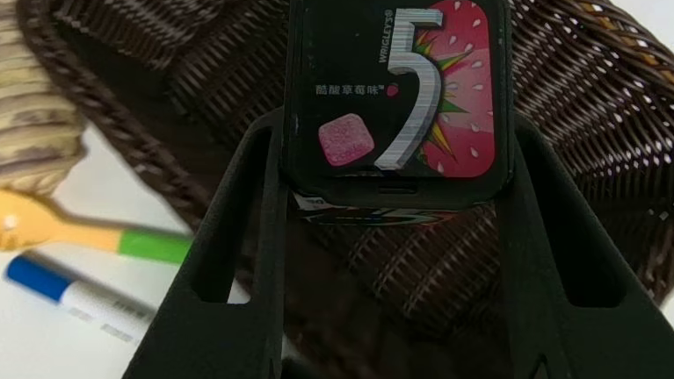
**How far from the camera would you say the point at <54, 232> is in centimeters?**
It's 33.6 centimetres away.

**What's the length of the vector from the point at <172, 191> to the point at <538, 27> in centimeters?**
Best guess: 19.1 centimetres.

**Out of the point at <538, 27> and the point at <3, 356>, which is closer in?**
The point at <538, 27> is nearer the lens.

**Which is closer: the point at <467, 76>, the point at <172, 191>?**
Should be the point at <467, 76>.

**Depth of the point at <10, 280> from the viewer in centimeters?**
33.0 centimetres or so.

